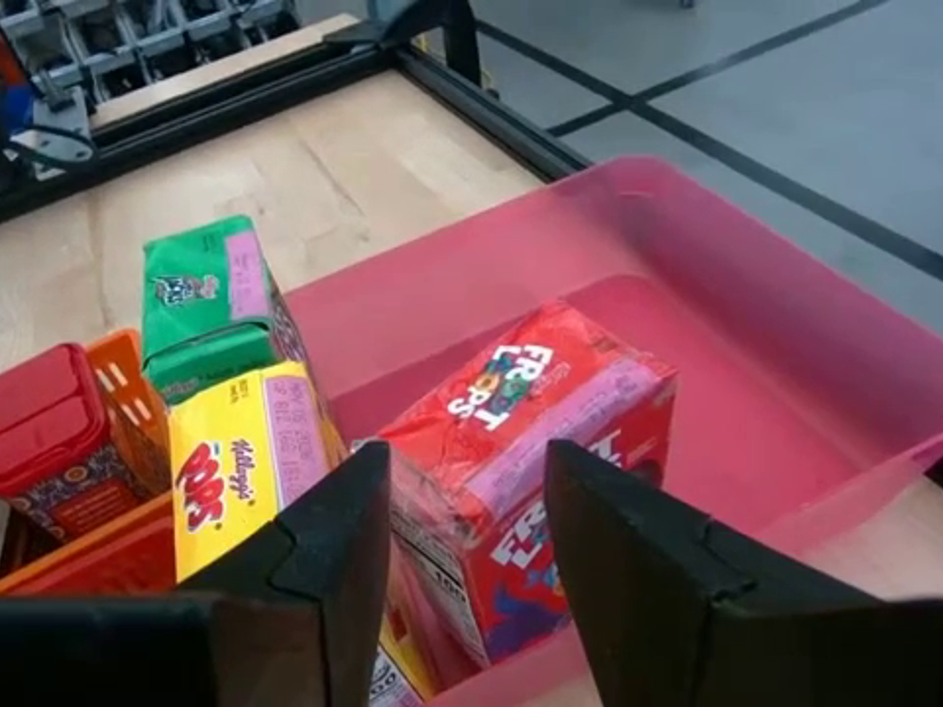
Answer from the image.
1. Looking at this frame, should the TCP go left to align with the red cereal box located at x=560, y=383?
no
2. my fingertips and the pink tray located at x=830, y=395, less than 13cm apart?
no
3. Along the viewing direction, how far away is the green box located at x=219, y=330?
~19.3cm
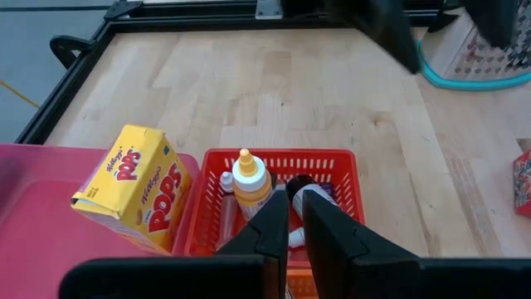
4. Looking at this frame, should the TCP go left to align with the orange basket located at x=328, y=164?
no
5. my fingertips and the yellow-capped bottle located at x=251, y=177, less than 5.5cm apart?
no
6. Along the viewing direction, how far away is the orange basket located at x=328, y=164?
~28.3cm
